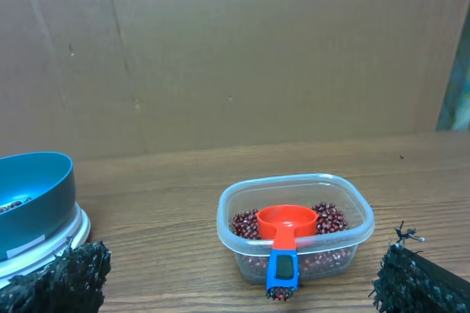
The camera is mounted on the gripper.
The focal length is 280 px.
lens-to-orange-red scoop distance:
13.0 inches
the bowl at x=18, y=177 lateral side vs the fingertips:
left
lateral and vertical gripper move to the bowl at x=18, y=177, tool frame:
left 12.8 inches; down 4.8 inches
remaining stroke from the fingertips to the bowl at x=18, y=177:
10.7 inches
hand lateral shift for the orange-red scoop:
right 2.1 inches
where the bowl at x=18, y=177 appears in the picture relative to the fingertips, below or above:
above
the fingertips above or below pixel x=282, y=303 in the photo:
above
